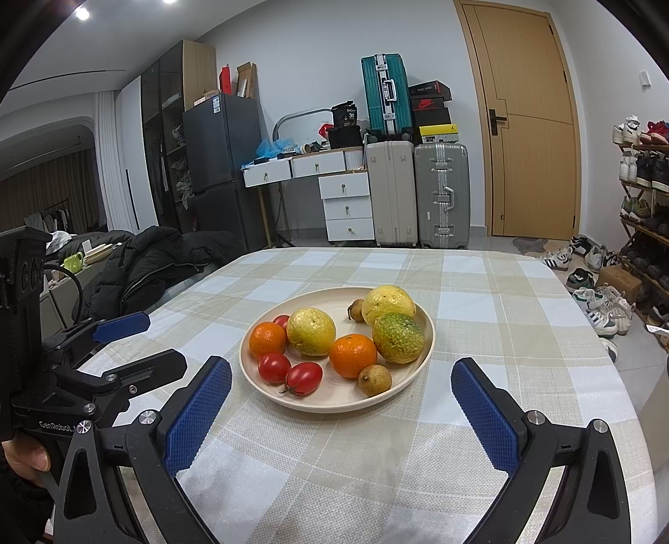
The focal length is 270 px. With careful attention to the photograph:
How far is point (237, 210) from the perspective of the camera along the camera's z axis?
2454mm

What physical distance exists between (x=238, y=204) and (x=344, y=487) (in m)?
2.609

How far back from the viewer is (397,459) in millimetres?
155

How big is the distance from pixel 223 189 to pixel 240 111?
33.57 inches

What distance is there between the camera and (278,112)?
8.256 feet

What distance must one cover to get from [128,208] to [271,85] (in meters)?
2.406

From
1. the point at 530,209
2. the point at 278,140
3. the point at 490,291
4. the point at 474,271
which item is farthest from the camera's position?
the point at 278,140

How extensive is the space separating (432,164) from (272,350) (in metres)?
1.949

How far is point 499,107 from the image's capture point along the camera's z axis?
72.05 inches

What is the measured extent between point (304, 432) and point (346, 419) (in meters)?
0.036

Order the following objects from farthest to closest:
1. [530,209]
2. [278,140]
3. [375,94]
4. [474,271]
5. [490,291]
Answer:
1. [278,140]
2. [530,209]
3. [375,94]
4. [474,271]
5. [490,291]

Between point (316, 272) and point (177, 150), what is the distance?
3096 millimetres

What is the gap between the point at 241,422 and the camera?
0.201 metres

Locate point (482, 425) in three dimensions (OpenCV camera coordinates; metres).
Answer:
(0.051, 0.052, 0.070)

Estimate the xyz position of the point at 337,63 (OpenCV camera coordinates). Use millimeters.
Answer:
(15, -2123, 2103)

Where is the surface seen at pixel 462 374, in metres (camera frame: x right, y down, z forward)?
(0.050, 0.040, 0.091)

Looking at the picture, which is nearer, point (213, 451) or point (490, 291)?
point (213, 451)

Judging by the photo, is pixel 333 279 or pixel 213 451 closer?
pixel 213 451

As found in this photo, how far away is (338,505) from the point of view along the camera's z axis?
125 millimetres

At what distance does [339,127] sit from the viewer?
2014 mm

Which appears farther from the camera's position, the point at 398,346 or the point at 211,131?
the point at 211,131

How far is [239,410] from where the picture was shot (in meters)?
0.215

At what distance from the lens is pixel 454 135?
1.759 m
